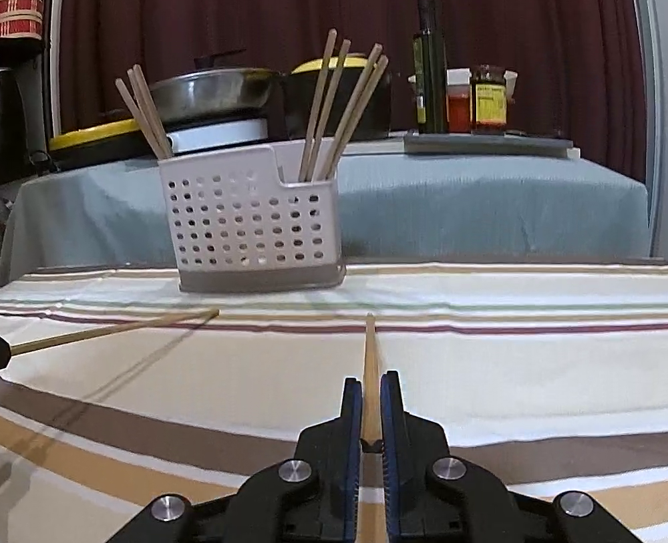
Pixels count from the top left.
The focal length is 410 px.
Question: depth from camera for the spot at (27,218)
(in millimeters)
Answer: Maybe 758 millimeters.

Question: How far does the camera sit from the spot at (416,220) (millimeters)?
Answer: I'd estimate 576 millimeters.

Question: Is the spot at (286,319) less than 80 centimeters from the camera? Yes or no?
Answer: yes

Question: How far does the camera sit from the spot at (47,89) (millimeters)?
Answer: Roughly 954 millimeters from the viewpoint.

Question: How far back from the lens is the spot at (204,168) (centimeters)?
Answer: Maybe 38.6 centimeters.

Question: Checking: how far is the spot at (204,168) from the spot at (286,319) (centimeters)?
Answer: That's roughly 17.2 centimeters.

